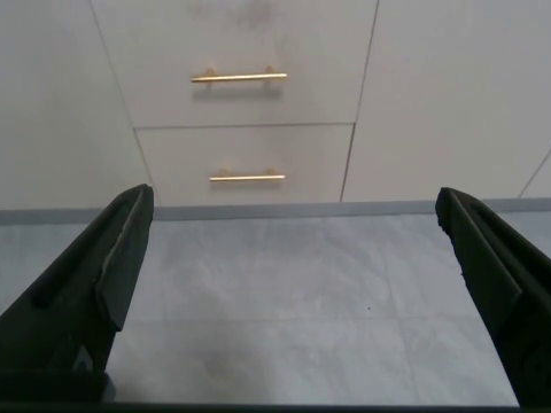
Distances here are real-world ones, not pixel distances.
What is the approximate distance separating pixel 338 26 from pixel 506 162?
0.477m

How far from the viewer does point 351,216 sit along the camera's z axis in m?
0.919

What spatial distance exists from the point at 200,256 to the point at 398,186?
1.520 ft

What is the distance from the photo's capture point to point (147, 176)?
758 millimetres

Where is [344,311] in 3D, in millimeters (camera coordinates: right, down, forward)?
(140, 211, 757)

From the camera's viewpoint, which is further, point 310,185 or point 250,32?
point 310,185

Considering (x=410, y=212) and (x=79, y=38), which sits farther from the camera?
(x=410, y=212)

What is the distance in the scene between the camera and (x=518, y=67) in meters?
0.612

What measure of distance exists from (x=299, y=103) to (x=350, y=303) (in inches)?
16.14

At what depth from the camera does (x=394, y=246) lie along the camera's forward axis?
86.2cm

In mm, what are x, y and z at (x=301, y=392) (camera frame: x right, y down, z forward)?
(46, 332, 667)

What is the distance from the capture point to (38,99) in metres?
0.614

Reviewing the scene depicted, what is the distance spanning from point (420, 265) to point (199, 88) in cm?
59.0

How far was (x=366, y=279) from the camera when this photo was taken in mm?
804

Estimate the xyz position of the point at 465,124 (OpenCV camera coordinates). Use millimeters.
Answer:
(352, -152, 696)

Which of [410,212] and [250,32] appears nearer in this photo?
[250,32]

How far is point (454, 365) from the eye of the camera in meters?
0.688

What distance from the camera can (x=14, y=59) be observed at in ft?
1.836

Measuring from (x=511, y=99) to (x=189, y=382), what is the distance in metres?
0.760

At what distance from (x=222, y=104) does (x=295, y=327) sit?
1.448 feet

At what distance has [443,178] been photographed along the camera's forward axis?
80.2cm
